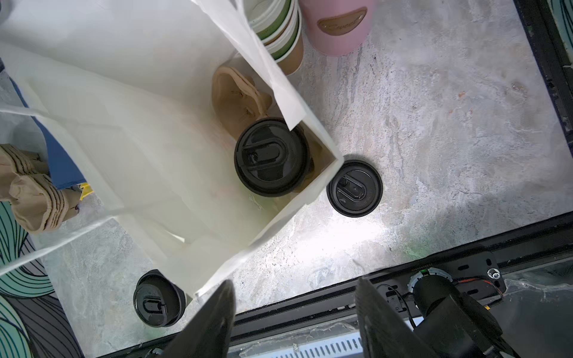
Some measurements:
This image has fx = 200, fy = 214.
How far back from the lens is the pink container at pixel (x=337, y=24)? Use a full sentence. The camera sees the pink container at pixel (x=337, y=24) at a depth of 24.3 centimetres.
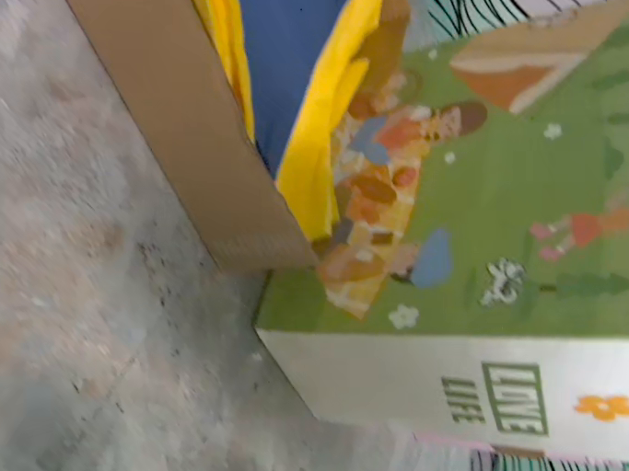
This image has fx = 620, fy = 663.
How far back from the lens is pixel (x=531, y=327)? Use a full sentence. The camera sees pixel (x=531, y=327) at a depth of 31.7 centimetres.
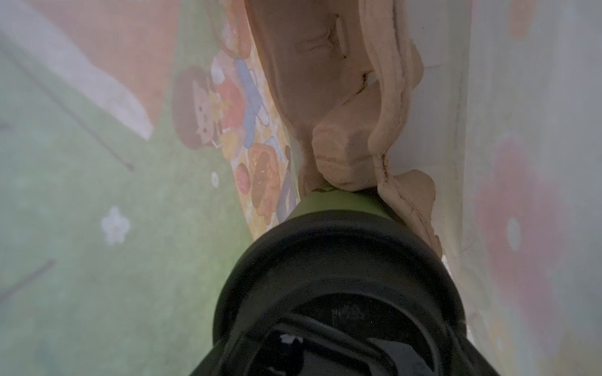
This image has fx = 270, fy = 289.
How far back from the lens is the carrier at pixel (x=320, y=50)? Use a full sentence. The camera sees the carrier at pixel (x=320, y=50) at a depth of 15.3 centimetres.
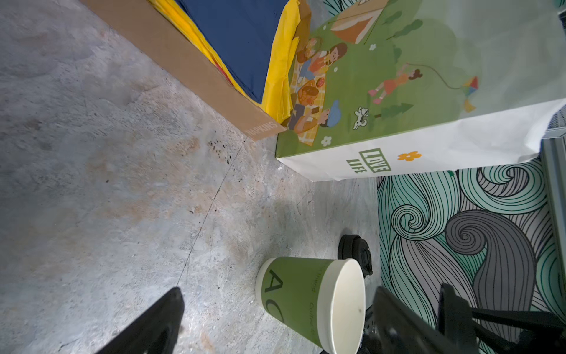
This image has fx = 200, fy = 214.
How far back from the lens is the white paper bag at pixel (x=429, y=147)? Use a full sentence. The camera sees the white paper bag at pixel (x=429, y=147) at a depth of 21.5 centimetres.
